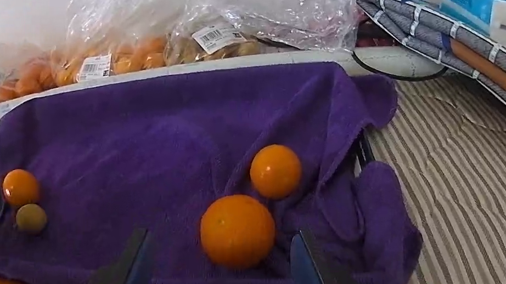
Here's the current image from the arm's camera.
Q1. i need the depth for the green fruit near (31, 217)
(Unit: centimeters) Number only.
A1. 22.1

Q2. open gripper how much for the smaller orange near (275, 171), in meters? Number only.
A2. 0.032

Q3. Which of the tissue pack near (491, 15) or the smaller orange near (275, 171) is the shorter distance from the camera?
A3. smaller orange

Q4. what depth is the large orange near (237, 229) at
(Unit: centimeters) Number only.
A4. 16.6

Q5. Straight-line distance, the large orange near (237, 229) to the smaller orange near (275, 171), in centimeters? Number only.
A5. 4.9

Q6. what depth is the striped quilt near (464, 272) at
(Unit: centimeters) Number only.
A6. 14.8

